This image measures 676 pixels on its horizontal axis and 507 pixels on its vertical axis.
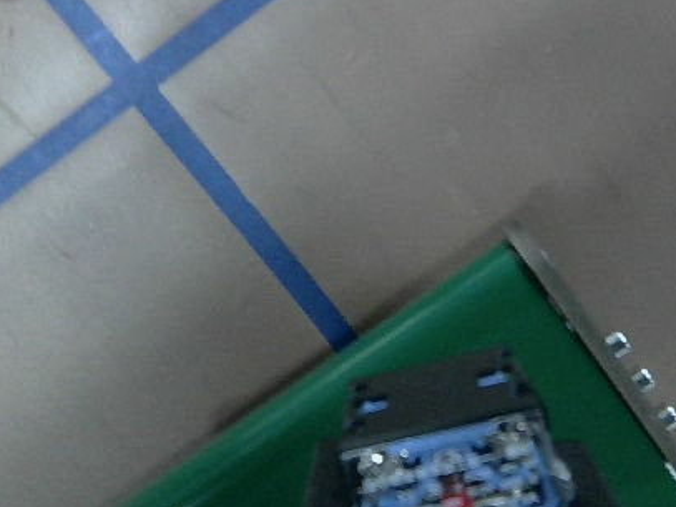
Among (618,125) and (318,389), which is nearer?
(318,389)

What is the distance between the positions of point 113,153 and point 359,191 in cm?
8.4

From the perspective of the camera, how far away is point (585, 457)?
0.481ft

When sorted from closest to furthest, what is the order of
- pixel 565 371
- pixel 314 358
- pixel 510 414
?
pixel 510 414
pixel 565 371
pixel 314 358

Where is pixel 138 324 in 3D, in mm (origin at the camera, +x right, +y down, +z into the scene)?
(-71, 25, 283)

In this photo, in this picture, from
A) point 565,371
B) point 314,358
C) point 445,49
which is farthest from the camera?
point 314,358

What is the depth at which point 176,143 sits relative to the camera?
265 mm

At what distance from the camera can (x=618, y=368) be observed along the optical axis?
20.6 centimetres

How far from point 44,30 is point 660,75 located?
0.681 ft

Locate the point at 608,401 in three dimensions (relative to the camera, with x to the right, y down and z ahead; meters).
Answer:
(0.075, 0.041, 0.210)

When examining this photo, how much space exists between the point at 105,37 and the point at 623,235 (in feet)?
0.626

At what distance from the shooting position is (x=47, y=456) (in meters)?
0.299

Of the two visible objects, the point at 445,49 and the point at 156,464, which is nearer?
the point at 445,49

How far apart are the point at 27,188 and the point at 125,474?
11.1cm

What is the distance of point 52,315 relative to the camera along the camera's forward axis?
0.929 feet

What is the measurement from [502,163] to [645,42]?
64 millimetres

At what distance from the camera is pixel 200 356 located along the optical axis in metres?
0.285

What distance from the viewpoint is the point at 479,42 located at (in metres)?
0.252

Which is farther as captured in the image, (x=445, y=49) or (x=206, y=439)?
(x=206, y=439)

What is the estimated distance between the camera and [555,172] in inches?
10.35

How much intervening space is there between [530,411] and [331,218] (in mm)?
144

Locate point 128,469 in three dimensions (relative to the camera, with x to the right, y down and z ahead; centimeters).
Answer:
(-7.7, 8.0, 29.9)

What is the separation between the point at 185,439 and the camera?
295 mm
